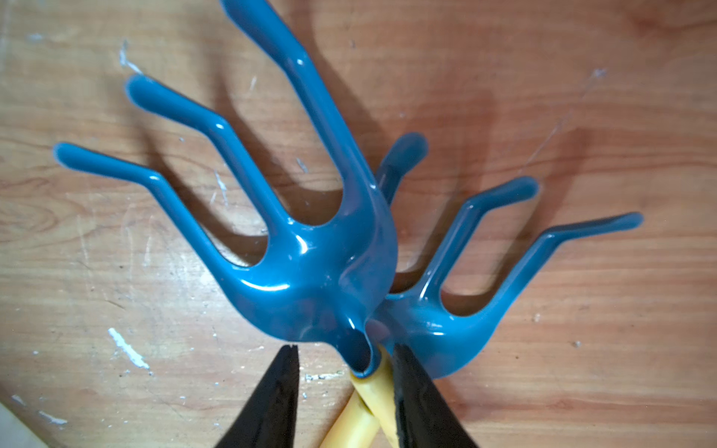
find the forward offset of the yellow handle at (352, 433) from the fingertips along the approach axis
Answer in a sentence.
Answer:
The forward offset of the yellow handle at (352, 433) from the gripper's fingertips along the approach axis is 0.009 meters.
As the gripper's camera sees it, which way, up or down, to aim at the yellow handle at (352, 433)? Answer in a sentence.
Answer:
To point straight at the yellow handle at (352, 433), the robot's hand shifts in its camera picture down.
